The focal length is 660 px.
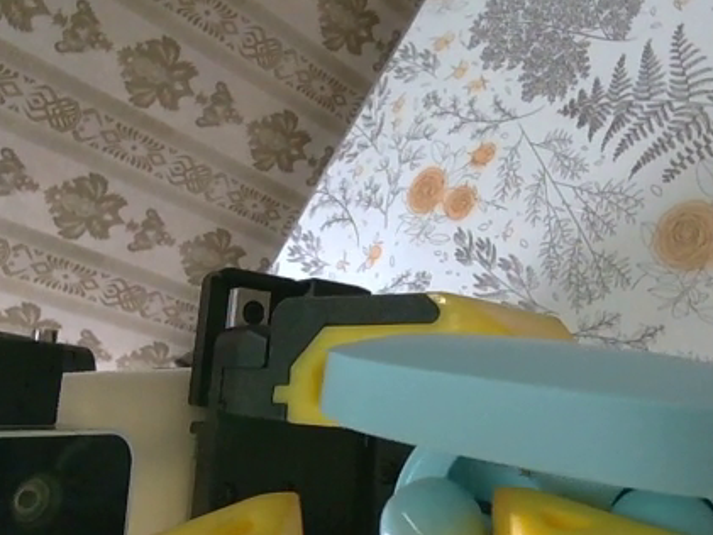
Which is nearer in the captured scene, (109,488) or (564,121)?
(109,488)

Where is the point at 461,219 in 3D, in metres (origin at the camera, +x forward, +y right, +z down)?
(0.479, 0.077, -0.035)

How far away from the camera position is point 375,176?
0.58 meters

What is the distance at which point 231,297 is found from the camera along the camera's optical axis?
0.16 metres

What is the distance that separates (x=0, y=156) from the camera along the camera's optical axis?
0.58 metres

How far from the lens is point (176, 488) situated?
0.15m

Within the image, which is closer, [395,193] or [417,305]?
[417,305]

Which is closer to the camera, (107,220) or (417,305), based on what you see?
(417,305)

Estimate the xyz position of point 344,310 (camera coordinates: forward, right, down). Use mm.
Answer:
(129, -2, 8)

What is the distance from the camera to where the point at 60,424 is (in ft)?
0.43

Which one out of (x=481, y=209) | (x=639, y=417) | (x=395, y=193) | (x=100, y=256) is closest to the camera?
(x=639, y=417)

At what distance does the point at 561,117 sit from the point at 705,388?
409mm

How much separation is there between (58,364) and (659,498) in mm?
109

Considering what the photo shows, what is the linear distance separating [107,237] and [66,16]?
0.20 m

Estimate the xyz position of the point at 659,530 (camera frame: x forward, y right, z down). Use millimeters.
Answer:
(75, 36, 31)

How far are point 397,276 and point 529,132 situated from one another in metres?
0.14

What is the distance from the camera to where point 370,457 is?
0.17m

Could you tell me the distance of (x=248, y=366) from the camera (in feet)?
0.46

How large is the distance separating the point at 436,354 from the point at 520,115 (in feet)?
1.40

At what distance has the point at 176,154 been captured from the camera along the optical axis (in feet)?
2.13

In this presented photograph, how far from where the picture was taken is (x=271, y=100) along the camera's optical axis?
672mm

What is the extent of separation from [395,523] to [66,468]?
0.201 feet

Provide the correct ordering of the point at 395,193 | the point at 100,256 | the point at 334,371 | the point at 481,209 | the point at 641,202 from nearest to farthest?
the point at 334,371
the point at 641,202
the point at 481,209
the point at 395,193
the point at 100,256
